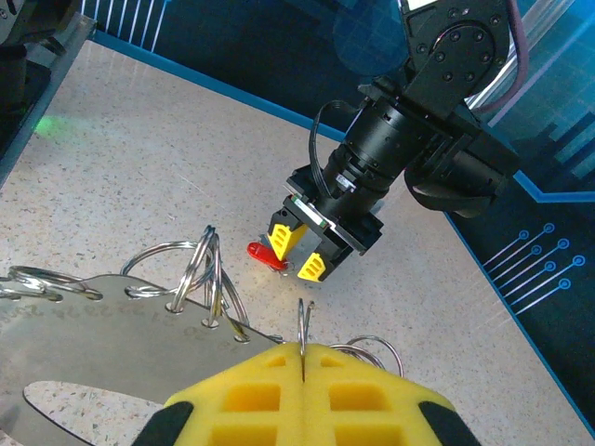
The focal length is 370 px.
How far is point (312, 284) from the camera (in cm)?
41.2
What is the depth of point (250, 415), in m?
0.060
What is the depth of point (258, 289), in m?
0.366
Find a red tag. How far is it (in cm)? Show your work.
Pixel: (258, 251)
Opposite edges: (248, 245), (287, 267)
Size in pixels = √((287 − 248)² + (267 − 245)²) = 45 px
Actual size ≈ 4.9 cm
Depth = focal length × actual size ÷ size in pixels = 370 × 4.9 ÷ 45 = 40.3 cm
